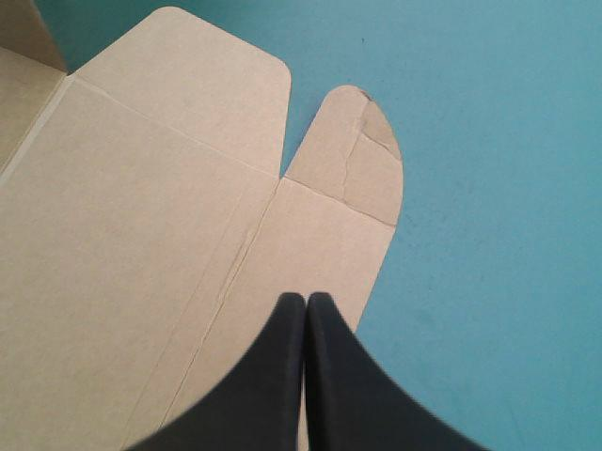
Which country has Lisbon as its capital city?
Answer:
Lisbon is the capital of Portugal.
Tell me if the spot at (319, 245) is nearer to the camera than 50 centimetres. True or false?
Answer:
true
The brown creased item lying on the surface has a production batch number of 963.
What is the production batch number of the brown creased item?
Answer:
963
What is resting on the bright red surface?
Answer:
The surface is actually blue-green rather than red, and a brown piece with creased flaps rests on it.
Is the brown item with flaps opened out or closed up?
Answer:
Opened out
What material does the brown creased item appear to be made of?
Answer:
Cardboard
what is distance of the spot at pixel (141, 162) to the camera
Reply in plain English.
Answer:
I'd say 36.1 centimetres.
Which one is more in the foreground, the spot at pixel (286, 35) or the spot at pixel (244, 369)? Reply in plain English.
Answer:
The spot at pixel (244, 369) is nearer the lens.
